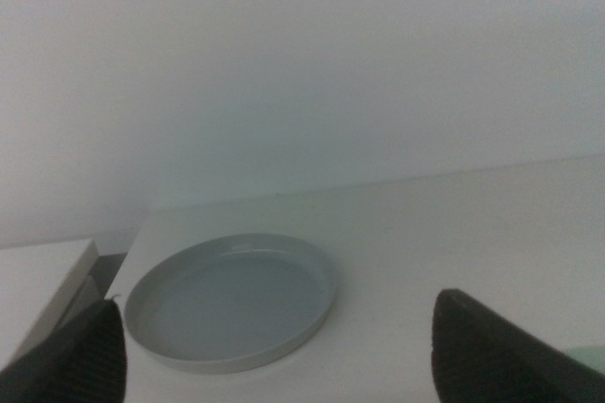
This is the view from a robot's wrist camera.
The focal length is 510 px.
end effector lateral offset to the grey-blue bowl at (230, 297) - 34 millimeters left
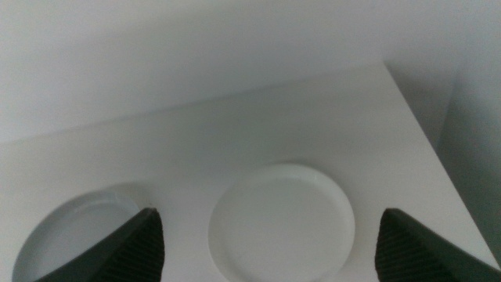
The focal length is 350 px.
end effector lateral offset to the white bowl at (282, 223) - 34 millimeters right
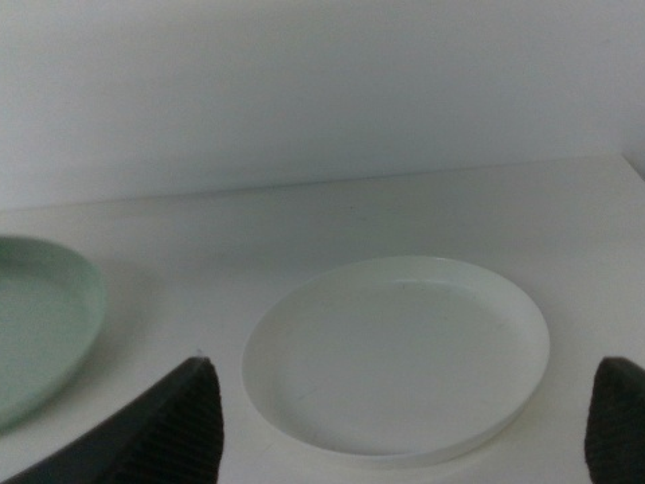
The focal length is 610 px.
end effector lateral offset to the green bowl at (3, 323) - 287 millimeters left
